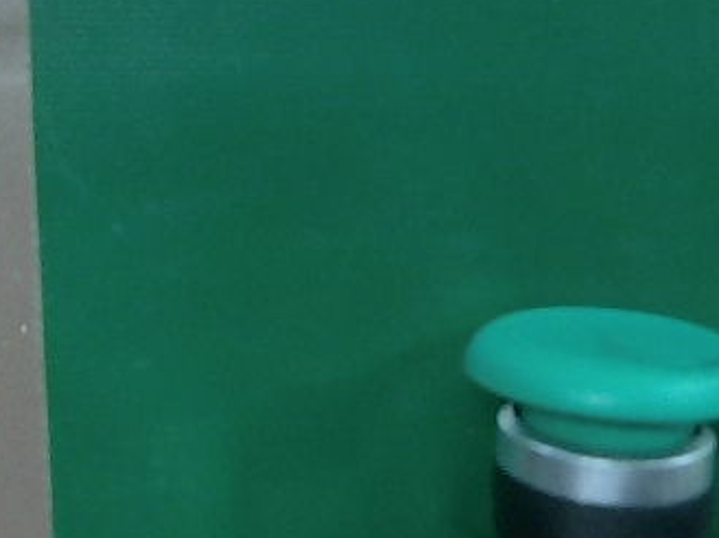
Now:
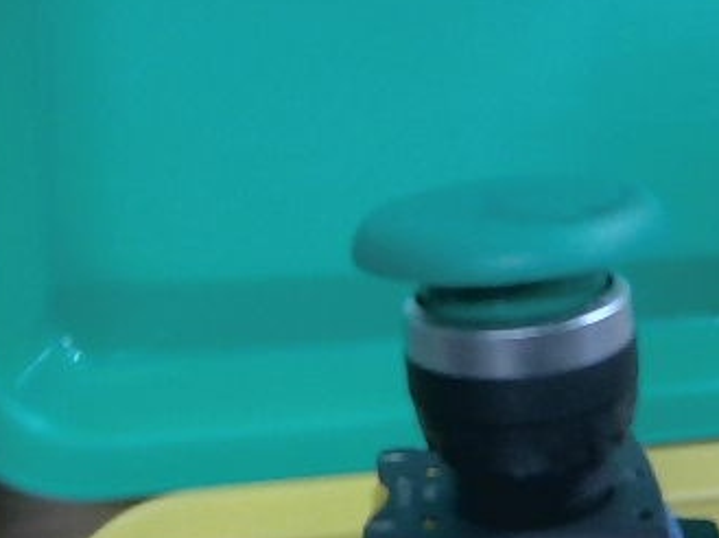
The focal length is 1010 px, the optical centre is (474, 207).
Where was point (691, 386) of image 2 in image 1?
out of view
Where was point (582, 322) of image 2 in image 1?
moved
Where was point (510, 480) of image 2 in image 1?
moved
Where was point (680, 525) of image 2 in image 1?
on the gripper
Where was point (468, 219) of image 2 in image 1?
moved
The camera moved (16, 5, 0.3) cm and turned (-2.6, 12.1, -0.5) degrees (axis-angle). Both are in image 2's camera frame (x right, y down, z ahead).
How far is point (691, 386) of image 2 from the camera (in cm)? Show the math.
Same point in image 1: out of view, so can't triangulate
Depth by eye ≈ 25.5 cm
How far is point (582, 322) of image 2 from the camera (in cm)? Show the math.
Same point in image 1: it moved, so can't triangulate
Depth by eye ≈ 12.0 cm
